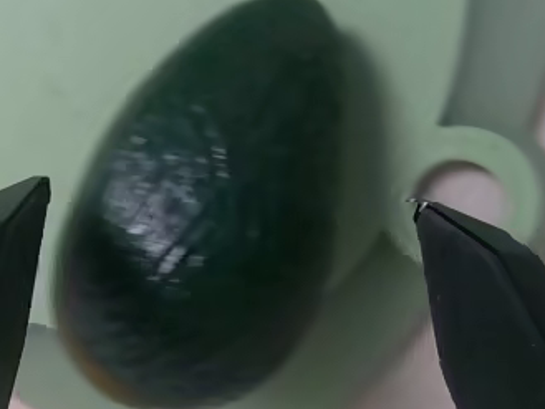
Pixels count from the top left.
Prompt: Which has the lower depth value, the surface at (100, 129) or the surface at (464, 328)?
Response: Going with the surface at (464, 328).

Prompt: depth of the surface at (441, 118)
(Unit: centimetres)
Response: Looks like 14.8 cm.

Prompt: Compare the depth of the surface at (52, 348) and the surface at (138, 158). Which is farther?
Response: the surface at (52, 348)

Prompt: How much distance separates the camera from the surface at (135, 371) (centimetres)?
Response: It's about 11.3 cm away.

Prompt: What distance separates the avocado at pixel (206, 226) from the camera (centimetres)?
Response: The avocado at pixel (206, 226) sits about 10.8 cm away.

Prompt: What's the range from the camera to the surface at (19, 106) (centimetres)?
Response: Depth: 17.8 cm.

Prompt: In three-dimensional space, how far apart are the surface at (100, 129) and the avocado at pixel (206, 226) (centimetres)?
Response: Somewhere around 7.9 cm.

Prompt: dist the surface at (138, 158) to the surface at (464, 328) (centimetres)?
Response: Estimated: 6.0 cm.

